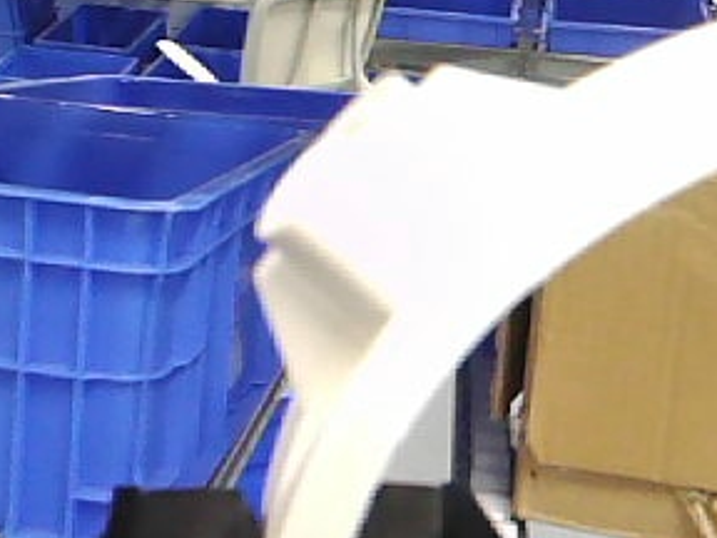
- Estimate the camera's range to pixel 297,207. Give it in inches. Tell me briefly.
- Measured from the camera, pixel 297,207 is 4.6 in away.
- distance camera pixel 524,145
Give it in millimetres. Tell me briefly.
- Pixel 524,145 sits 103 mm from the camera.
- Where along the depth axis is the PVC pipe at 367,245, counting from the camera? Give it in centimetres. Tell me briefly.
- The camera sees the PVC pipe at 367,245 at a depth of 10.7 cm.
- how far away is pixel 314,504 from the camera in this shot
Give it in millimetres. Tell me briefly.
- Pixel 314,504 appears at a camera distance of 100 mm.
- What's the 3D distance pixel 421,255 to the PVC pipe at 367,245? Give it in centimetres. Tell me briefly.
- The vector from pixel 421,255 to the PVC pipe at 367,245 has a length of 0.7 cm.
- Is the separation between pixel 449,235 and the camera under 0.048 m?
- no
